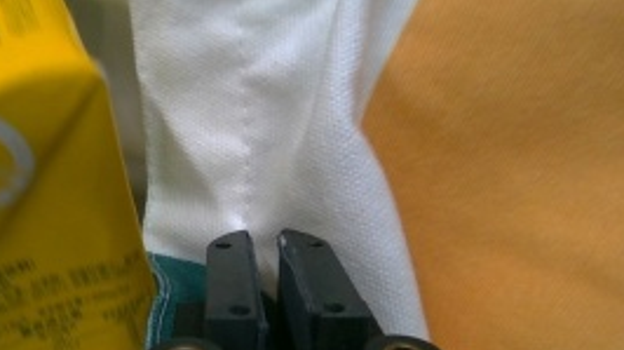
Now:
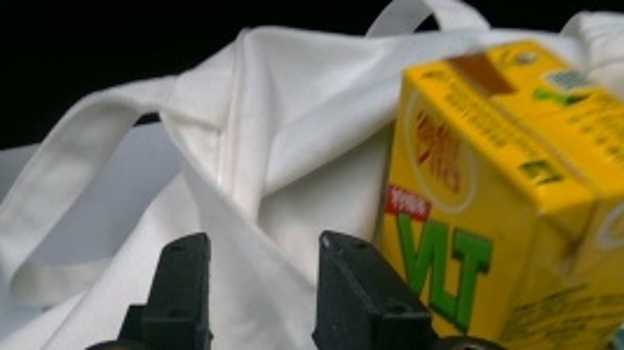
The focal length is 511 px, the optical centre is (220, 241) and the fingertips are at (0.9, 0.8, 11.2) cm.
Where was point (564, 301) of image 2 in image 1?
[8, 288]
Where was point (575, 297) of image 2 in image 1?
[23, 279]
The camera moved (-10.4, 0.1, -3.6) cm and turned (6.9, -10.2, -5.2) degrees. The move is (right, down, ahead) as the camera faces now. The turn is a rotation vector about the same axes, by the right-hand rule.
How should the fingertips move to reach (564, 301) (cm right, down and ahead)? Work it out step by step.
In image 1: (8, 288)
Lens distortion: small
With the camera's turn undone = (8, 288) rotated by (-6.9, 10.2, 5.2) degrees = (100, 332)
Disparity in x = 100 - 564 = -464 px
Pixels from centre = 100 - 220 = -120 px
Depth = (focal length * move right - pixels from centre * move ahead) / disparity = (511 * (-10.4) - (-120) * (-3.6)) / (-464) = (-5314.4 - 432) / (-464) = -5746.4 / (-464) = 12.4 cm
Right of the camera = (x - centre x) * depth / focal length = (564 - 220) * 12.4 / 511 = 8.3 cm
Down from the camera = (y - centre y) * depth / focal length = (301 - 241) * 12.4 / 511 = 1.5 cm
From the fingertips = (right, down, depth) - fingertips = (8.3, 1.5, 12.4) - (0.9, 0.8, 11.2) = (7.4, 0.7, 1.2) cm
Would the fingertips close on that exact spot? no
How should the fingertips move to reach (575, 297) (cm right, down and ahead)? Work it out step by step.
In image 1: (23, 279)
Lens distortion: small
With the camera's turn undone = (23, 279) rotated by (-6.9, 10.2, 5.2) degrees = (115, 325)
Disparity in x = 115 - 575 = -460 px
Pixels from centre = 115 - 220 = -105 px
Depth = (focal length * move right - pixels from centre * move ahead) / disparity = (511 * (-10.4) - (-105) * (-3.6)) / (-460) = (-5314.4 - 378) / (-460) = -5692.4 / (-460) = 12.4 cm
Right of the camera = (x - centre x) * depth / focal length = (575 - 220) * 12.4 / 511 = 8.6 cm
Down from the camera = (y - centre y) * depth / focal length = (297 - 241) * 12.4 / 511 = 1.4 cm
From the fingertips = (right, down, depth) - fingertips = (8.6, 1.4, 12.4) - (0.9, 0.8, 11.2) = (7.7, 0.6, 1.2) cm
Would the fingertips close on that exact spot? no
